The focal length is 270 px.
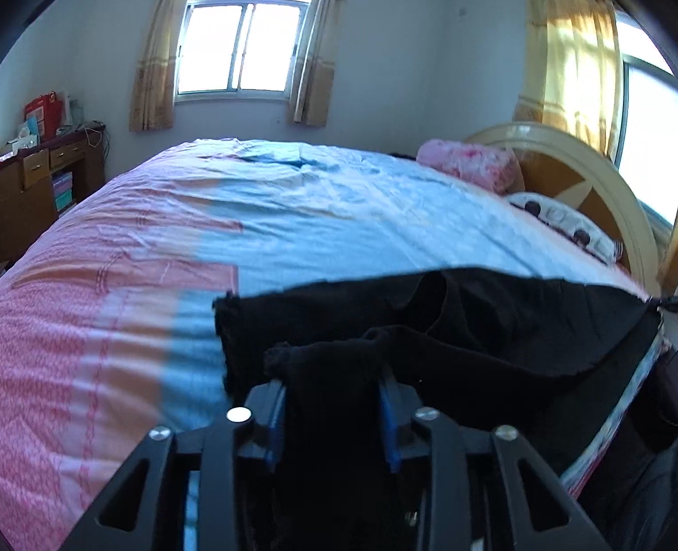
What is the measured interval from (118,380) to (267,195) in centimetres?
37.7

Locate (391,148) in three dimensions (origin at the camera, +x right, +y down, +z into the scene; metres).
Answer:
(0.503, -1.216, 2.361)

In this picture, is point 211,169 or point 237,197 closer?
point 237,197

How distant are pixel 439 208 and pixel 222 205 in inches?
18.94

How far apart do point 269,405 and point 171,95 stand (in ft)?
7.810

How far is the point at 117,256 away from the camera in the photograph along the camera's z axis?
0.203 meters

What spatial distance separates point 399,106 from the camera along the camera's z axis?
7.080 feet

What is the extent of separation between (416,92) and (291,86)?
46.79 inches

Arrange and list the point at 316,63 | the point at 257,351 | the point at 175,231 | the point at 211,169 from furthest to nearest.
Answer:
the point at 316,63
the point at 211,169
the point at 175,231
the point at 257,351

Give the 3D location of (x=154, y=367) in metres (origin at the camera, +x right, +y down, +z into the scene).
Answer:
(-0.118, 0.057, 0.136)

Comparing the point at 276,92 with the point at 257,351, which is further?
the point at 276,92

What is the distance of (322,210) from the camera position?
16.93 inches

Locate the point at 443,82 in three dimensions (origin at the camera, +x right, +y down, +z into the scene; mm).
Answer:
(959, -1785, 1880)

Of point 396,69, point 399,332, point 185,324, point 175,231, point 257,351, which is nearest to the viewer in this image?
point 399,332

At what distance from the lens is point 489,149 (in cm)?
128.4

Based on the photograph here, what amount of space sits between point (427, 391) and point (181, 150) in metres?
1.085

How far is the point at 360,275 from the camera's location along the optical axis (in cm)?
28.2

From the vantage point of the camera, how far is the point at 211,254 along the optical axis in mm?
256

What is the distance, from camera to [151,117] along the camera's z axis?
1.430m

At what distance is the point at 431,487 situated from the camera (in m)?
0.043

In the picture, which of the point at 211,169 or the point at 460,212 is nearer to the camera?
the point at 211,169

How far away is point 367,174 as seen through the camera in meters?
0.781
